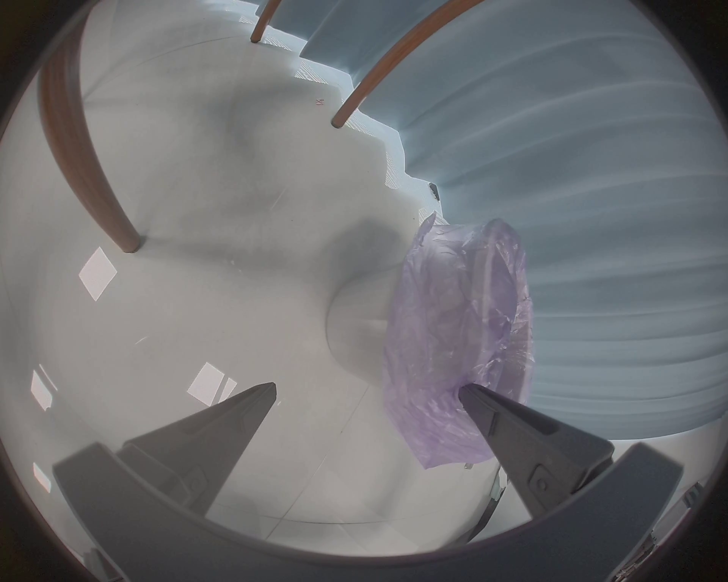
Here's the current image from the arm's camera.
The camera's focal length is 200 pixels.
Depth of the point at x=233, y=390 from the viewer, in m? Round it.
0.21 metres

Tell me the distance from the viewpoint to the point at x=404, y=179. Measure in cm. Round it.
46 centimetres

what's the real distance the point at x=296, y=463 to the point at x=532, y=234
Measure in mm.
742 millimetres

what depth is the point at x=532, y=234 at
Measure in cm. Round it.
43 centimetres

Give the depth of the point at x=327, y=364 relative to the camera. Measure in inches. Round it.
12 inches

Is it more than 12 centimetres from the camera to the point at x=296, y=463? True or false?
True

